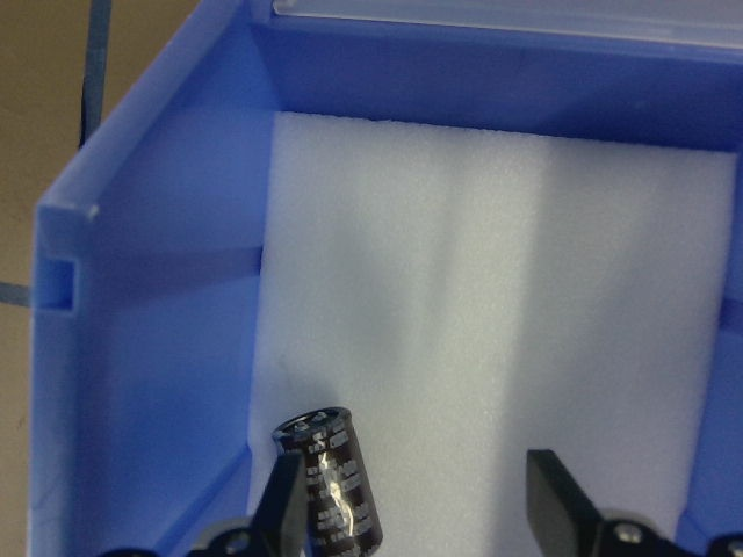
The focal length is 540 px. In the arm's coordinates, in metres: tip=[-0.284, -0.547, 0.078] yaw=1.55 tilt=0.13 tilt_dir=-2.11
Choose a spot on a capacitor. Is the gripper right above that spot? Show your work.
Capacitor: at (344, 527)
Where the gripper would land: (421, 412)
Offset right in the image ≈ -0.029 m
Offset up in the image ≈ -0.037 m
Image right, in the arm's axes = (cos(yaw), sin(yaw)) = (cos(1.55), sin(1.55)) = (0.021, 1.000)
Image up, in the arm's axes = (-sin(yaw), cos(yaw)) = (-1.000, 0.021)
Move = offset right × image right + offset up × image up = -0.029 × (0.021, 1.000) + (-0.037) × (-1.000, 0.021) = (0.036, -0.030) m
New position = tip + move = (-0.284, -0.547) + (0.036, -0.030) = (-0.248, -0.577) m
Distance to move = √(0.036² + (-0.030)²) = 0.047 m
Lined up (within 0.02 m)? 0.047 ≥ 0.02, so no
